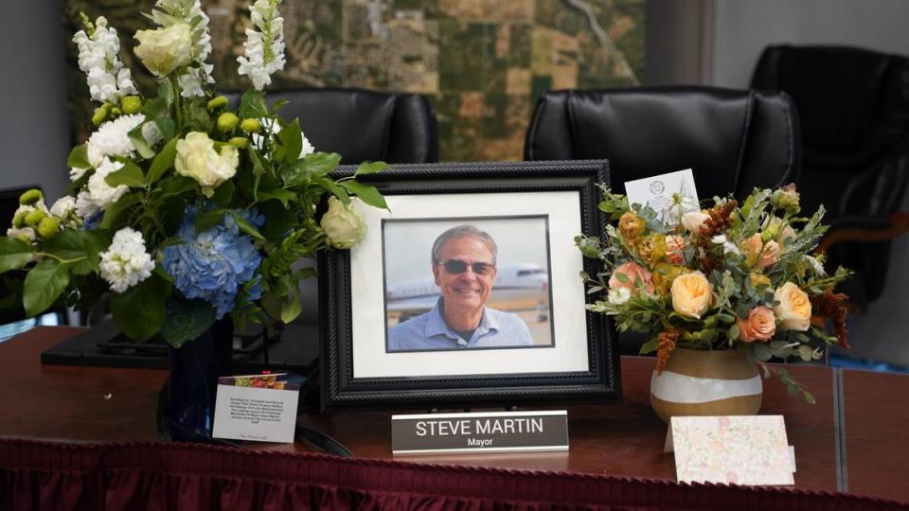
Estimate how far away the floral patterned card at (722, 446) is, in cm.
357.1
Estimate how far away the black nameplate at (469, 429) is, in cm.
365.1
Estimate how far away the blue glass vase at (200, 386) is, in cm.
368.3
